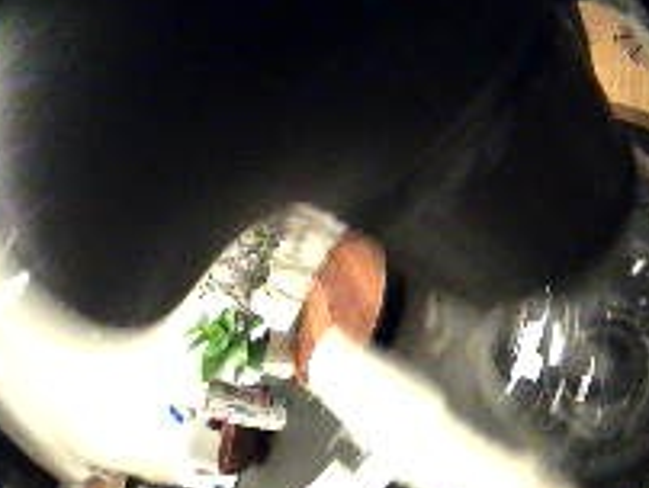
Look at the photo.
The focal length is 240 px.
[INFO] depth reading for pixel <171, 386>: 73 cm
[INFO] pixel <419, 290> distance from viewpoint: 27 cm
[INFO] farther from viewpoint pixel <162, 483> vs pixel <297, 399>: pixel <162, 483>
[INFO] pixel <110, 444> distance from viewpoint: 85 cm
